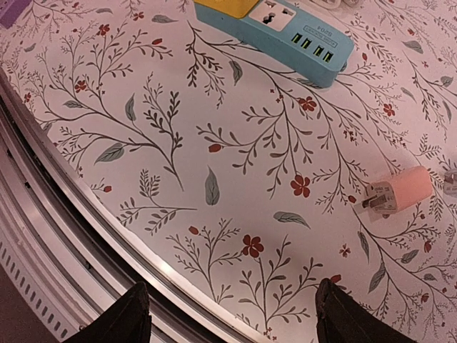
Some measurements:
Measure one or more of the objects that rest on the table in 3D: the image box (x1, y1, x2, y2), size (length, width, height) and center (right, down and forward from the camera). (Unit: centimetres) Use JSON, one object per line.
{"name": "pink block", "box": [368, 166, 433, 214], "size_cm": [5.2, 2.7, 4.2], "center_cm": [13.7, 1.7, 16.9]}

